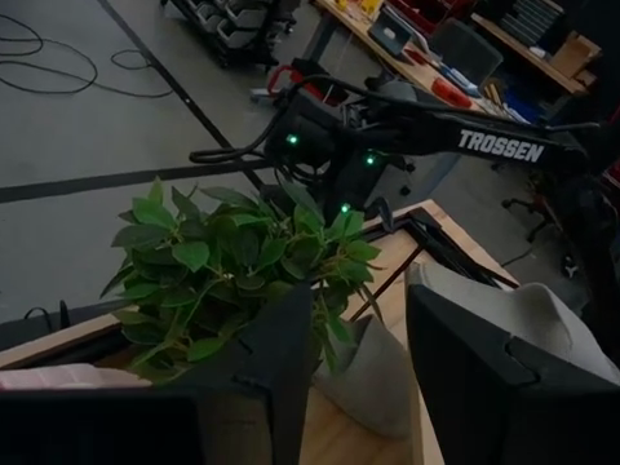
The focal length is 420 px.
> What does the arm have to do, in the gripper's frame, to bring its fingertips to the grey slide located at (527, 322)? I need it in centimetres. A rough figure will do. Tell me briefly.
19 cm right, 17 cm down and 26 cm forward to reach the grey slide located at (527, 322).
